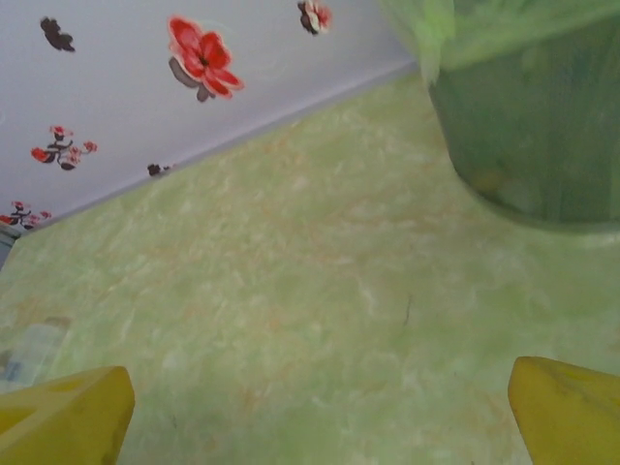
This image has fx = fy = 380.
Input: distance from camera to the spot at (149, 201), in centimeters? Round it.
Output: 59
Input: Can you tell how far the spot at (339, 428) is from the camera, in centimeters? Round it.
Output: 29
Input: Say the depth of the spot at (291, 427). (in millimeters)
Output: 311
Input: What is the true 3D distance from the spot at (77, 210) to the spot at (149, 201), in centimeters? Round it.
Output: 23
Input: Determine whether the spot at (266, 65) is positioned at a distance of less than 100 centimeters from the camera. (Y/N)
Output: Y
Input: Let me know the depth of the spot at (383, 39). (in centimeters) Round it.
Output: 47
